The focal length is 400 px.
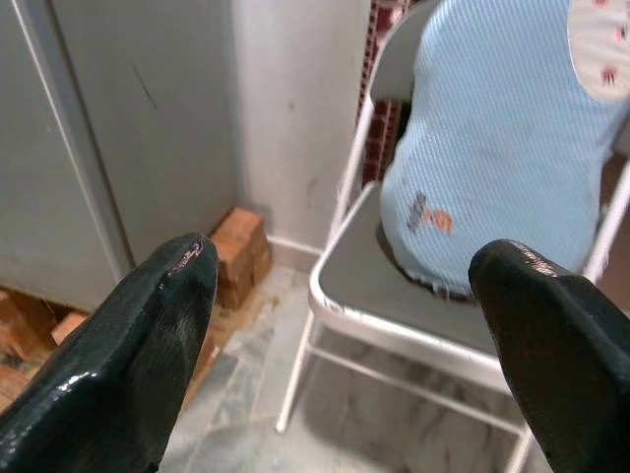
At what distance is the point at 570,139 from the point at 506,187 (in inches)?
3.80

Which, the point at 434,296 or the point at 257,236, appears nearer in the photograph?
the point at 434,296

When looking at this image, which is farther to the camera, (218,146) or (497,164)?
(218,146)

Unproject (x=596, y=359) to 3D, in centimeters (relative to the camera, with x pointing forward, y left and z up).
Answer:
(6.2, -4.4, -2.0)

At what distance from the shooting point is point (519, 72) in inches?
20.07

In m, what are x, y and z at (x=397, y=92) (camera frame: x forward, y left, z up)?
(0.652, -0.134, 0.226)

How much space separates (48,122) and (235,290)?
569 millimetres

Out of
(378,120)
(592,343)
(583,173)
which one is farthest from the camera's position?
(378,120)

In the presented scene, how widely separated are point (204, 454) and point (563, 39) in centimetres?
88.5

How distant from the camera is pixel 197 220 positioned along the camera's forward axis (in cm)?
86.0

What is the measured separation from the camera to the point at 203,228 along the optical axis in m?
0.889

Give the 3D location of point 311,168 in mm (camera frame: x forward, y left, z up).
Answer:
(939, 8, 145)

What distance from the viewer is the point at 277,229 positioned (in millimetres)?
1088

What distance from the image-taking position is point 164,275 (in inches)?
2.88

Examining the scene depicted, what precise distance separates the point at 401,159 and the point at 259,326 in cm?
58.8

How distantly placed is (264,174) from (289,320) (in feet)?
1.206

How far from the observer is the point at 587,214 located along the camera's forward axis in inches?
19.90

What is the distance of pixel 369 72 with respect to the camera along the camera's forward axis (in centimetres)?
75.7

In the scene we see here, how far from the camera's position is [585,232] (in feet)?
1.655

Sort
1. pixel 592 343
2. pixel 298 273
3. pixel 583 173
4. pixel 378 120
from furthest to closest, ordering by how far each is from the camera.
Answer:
pixel 298 273
pixel 378 120
pixel 583 173
pixel 592 343

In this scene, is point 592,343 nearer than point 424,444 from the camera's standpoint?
Yes

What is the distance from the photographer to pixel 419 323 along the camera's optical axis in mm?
512

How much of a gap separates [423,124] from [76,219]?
51.6 cm
